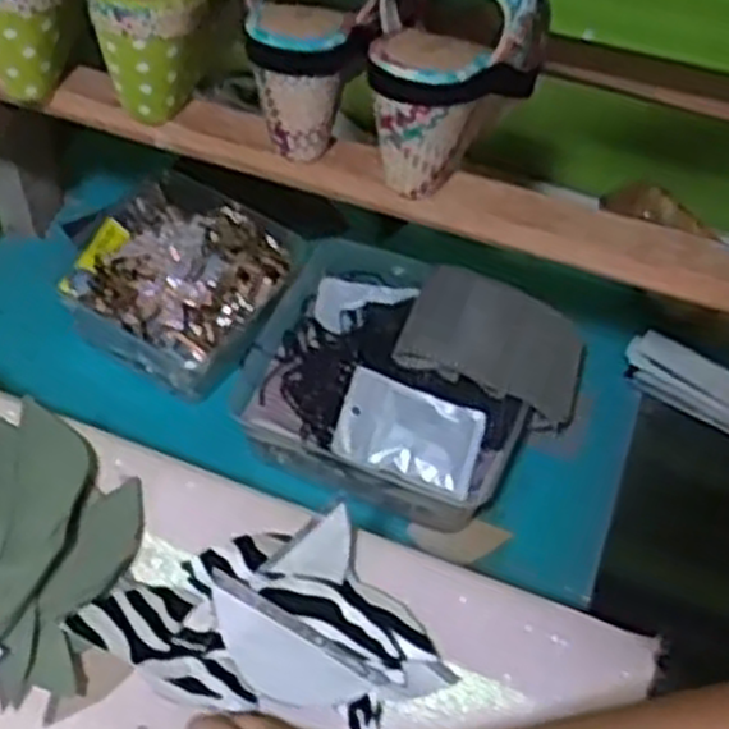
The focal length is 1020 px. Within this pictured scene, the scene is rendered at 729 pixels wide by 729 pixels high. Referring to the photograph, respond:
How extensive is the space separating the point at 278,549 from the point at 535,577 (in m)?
0.24

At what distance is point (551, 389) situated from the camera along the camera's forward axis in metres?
0.75

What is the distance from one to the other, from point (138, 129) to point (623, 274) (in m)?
0.31

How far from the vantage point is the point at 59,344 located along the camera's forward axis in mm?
841

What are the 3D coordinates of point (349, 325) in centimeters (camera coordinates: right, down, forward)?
(-1.3, -3.1, 81.5)

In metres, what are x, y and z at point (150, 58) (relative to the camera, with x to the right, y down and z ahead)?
(-0.123, -0.176, 0.580)

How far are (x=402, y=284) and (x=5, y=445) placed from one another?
0.35 meters

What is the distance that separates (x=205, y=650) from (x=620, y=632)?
22.6 centimetres

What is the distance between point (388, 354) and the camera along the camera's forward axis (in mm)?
736

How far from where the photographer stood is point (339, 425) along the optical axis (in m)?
0.72

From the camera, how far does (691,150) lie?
0.90 meters

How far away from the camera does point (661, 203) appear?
3.021 feet

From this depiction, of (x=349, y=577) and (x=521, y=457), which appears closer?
(x=349, y=577)

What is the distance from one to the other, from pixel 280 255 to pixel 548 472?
267 millimetres

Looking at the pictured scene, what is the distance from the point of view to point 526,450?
797 mm

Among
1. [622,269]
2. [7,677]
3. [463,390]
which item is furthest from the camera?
[463,390]

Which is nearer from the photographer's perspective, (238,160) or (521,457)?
(238,160)

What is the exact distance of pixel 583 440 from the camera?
2.637ft

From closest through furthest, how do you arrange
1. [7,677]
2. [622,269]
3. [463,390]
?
[7,677] → [622,269] → [463,390]

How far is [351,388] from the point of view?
0.73 meters

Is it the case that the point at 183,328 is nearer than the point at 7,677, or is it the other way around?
the point at 7,677

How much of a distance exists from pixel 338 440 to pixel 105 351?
23.0cm

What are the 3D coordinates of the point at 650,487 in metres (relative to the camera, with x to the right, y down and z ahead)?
(0.282, 0.123, 1.059)
